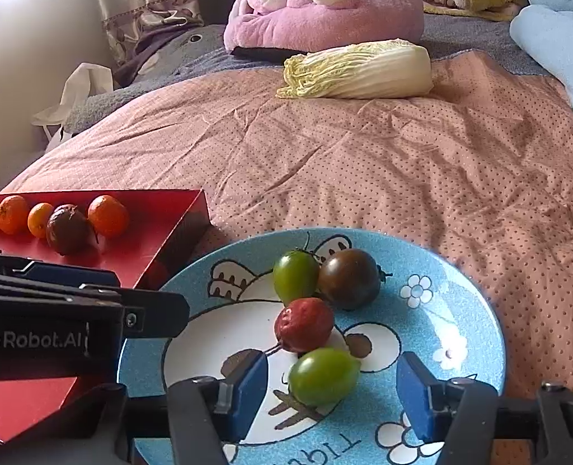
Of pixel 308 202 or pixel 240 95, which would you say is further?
pixel 240 95

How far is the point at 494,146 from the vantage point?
14.99 inches

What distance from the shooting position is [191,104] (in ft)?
1.931

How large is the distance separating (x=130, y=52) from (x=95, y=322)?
5.664 feet

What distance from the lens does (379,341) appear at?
233 millimetres

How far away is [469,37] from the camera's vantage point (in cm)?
81.1

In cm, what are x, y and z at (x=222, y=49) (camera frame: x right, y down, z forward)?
(-14.8, -40.7, 86.3)

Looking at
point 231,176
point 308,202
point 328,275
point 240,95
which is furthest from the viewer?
point 240,95

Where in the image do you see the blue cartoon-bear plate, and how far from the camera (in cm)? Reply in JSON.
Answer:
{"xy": [473, 314], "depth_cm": 20.9}

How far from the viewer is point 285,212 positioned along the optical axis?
0.348 metres

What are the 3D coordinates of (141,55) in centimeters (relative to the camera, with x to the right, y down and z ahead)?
(-54.5, -65.5, 138.0)

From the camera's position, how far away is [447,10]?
3.337 feet

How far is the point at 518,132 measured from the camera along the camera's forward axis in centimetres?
39.4

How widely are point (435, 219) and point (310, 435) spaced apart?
0.190 metres

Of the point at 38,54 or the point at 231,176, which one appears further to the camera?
the point at 38,54

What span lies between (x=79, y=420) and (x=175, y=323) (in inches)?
3.69

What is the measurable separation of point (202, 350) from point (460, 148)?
289mm

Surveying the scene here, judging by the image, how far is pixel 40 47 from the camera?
4.117 feet
